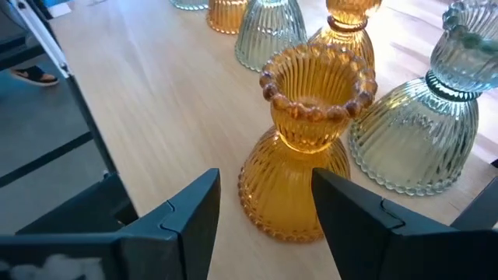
Must the jaws be moved left so they line up with the amber holder located at (x=307, y=148)?
no
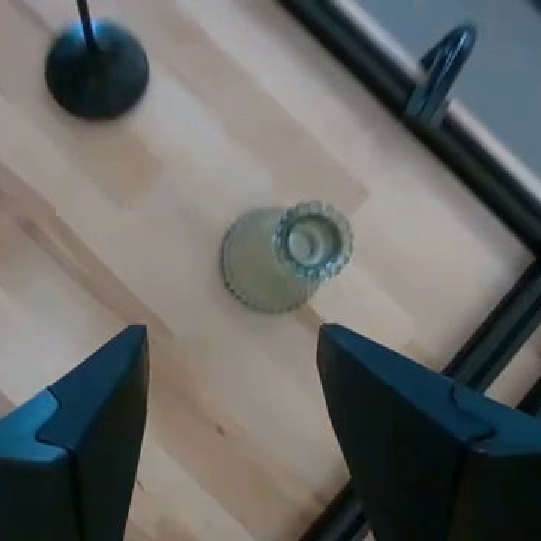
Must the jaws be moved left so they line up with the black frame rail located at (x=501, y=353)?
no
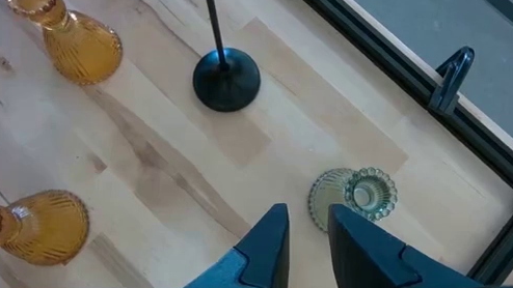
Must the jaws be moved left so they line up with the greenish holder located at (x=353, y=197)?
no
